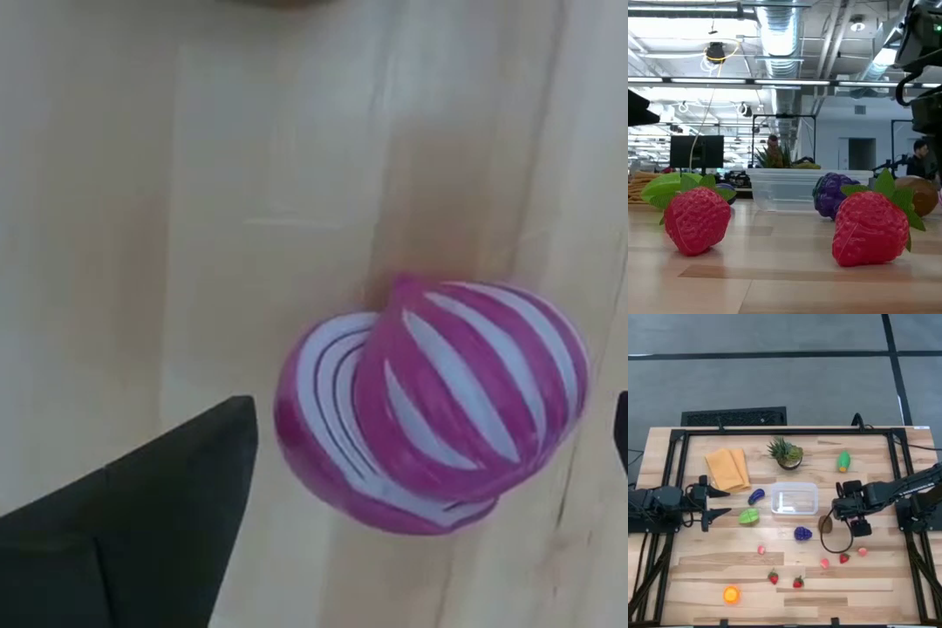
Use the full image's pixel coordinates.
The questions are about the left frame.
How wide is the purple-and-white striped onion @ (x=433, y=405) where the fingers would close on it? Tell me briefly.
Around 2.3 inches, I'd say.
Find the distance between the purple-and-white striped onion @ (x=433, y=405) and the camera. Tell me briefly.
The purple-and-white striped onion @ (x=433, y=405) sits about 4.0 inches away.
